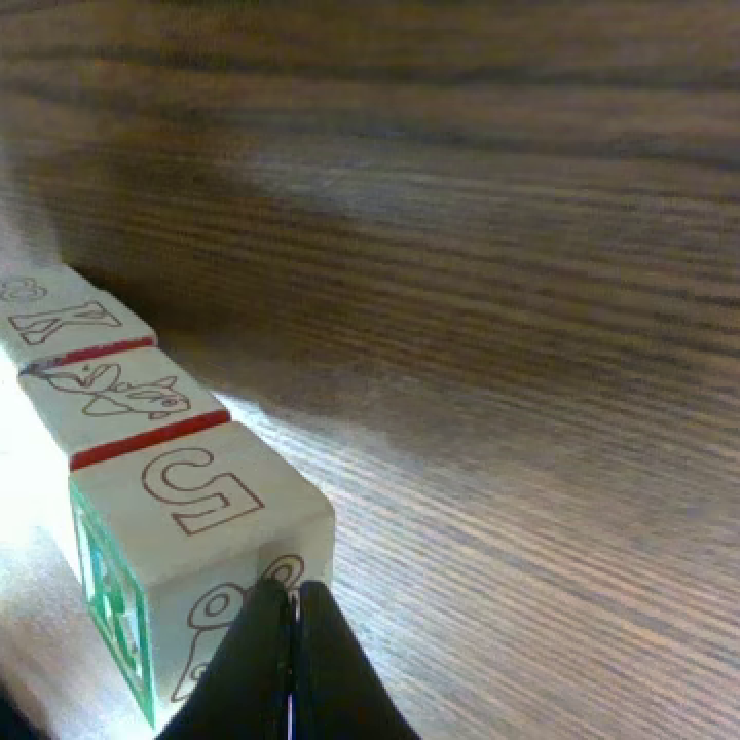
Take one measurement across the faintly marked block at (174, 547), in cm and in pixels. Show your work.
Real size ~ 3.9 cm
Edges: (93, 618), (280, 457)
Apparent size = sqrt((280 - 93)**2 + (618 - 457)**2) = 247 px
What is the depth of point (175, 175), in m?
0.143
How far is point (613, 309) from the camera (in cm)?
9.3
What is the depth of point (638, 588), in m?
0.104
